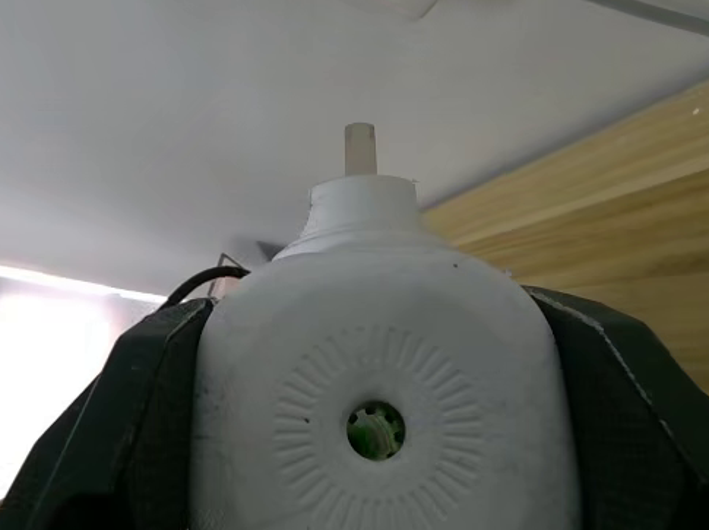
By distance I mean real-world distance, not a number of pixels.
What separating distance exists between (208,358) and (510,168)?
1.572 feet

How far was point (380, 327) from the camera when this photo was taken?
83mm

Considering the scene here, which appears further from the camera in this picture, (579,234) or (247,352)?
(579,234)

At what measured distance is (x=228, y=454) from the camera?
79 mm

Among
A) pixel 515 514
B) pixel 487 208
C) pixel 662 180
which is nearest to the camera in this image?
pixel 515 514

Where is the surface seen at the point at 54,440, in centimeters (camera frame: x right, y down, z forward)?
(-3.3, 1.9, 6.1)

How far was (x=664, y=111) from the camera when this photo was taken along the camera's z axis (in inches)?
13.38

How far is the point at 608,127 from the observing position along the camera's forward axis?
1.264 ft

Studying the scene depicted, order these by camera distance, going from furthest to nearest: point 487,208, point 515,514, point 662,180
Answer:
point 487,208 > point 662,180 > point 515,514

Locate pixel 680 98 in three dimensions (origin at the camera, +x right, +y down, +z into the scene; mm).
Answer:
(185, -95, 330)

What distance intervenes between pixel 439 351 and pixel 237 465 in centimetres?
3.2

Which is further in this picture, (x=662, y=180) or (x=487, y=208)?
(x=487, y=208)

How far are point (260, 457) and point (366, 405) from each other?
0.016 m

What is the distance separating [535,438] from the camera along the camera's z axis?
0.263 feet

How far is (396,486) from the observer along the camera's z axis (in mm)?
78

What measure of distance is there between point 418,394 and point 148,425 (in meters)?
0.037

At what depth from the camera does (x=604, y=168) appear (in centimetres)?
38.4

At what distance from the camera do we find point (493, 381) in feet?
0.267

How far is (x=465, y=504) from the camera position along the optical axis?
7.8 centimetres

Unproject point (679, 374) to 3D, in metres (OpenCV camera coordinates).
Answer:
(0.038, 0.013, 0.069)

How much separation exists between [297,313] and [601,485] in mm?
46

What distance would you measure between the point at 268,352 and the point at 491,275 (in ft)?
0.118
